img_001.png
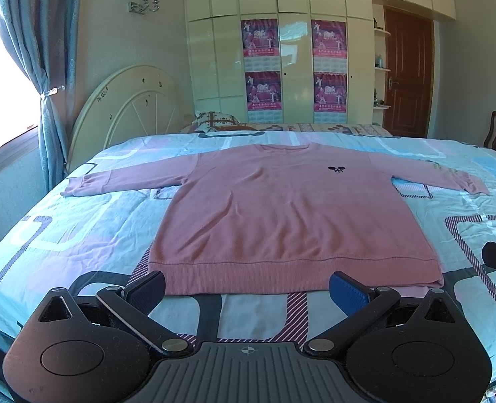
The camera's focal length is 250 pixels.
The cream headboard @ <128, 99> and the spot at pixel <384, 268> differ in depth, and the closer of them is the spot at pixel <384, 268>.
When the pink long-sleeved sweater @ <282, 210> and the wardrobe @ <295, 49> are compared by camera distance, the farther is the wardrobe.
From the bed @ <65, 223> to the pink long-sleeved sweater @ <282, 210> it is 18.9 inches.
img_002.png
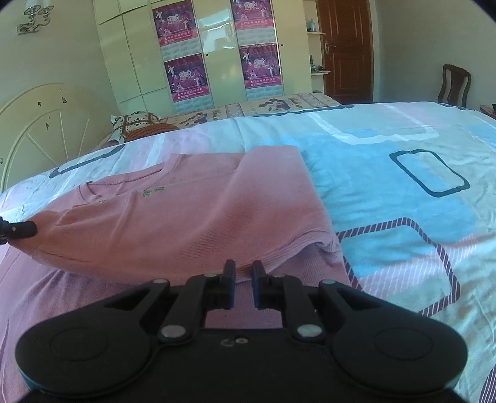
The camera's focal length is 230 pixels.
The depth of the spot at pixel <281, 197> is 7.7 inches.
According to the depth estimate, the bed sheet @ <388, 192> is 8.9 inches from the camera.
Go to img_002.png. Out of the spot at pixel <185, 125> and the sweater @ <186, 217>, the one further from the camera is the spot at pixel <185, 125>.
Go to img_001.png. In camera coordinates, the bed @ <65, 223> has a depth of 17.9 inches.
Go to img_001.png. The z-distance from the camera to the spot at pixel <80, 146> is 36.9 inches.
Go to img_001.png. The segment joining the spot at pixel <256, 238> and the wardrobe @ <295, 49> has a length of 101.8 inches.
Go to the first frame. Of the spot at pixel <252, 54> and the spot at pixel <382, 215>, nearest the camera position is the spot at pixel <382, 215>.
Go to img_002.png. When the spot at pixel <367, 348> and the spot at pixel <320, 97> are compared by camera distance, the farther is the spot at pixel <320, 97>.
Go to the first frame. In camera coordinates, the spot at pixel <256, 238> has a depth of 15.5 inches.
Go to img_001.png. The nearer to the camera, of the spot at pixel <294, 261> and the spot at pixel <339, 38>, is the spot at pixel <294, 261>.
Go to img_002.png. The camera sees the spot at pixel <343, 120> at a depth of 15.4 inches.
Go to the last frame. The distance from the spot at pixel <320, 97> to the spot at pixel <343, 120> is 58.1 inches.
